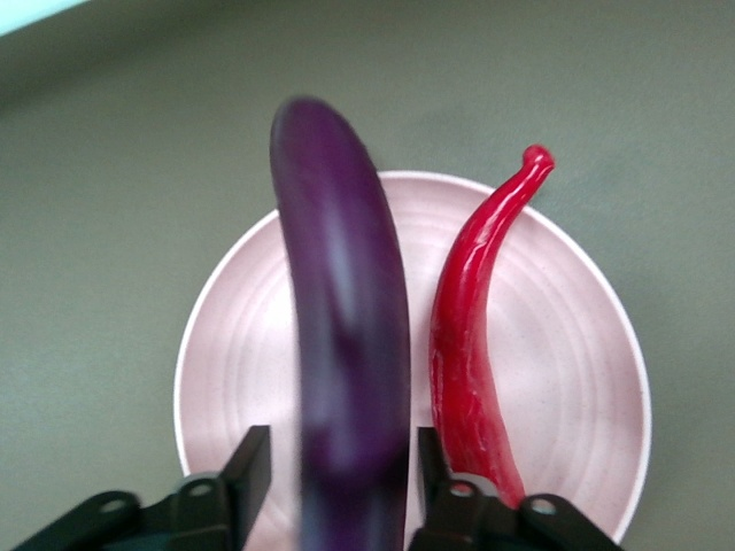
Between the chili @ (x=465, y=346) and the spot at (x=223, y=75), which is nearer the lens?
the chili @ (x=465, y=346)

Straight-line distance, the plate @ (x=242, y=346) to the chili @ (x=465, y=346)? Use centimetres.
10.3 cm

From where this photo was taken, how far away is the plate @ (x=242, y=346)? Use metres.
0.209 m

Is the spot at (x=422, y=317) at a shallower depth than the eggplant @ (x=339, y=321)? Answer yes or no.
no

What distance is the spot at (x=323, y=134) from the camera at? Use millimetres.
167 mm

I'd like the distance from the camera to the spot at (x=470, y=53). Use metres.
0.211 m

